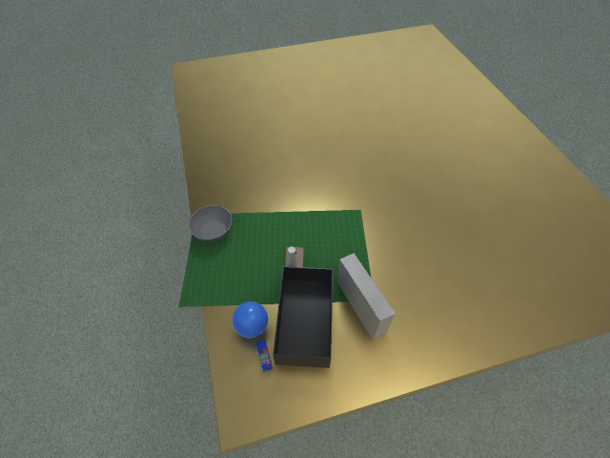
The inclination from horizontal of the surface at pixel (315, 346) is 0°.
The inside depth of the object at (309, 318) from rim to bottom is 5.2 centimeters.
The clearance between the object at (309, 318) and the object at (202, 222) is 15.7 centimeters.
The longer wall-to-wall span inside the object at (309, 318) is 16.9 centimeters.
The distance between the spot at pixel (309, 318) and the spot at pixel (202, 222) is 33.0 centimeters.
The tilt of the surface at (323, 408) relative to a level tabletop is 0°.
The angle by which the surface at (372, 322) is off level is 90°.
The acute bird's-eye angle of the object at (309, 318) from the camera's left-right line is 86°.
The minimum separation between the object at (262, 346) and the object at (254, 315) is 0.9 centimeters.
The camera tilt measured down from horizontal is 54°.
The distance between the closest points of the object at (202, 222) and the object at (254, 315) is 16.7 centimeters.
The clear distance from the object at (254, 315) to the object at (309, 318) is 1.9 centimeters.
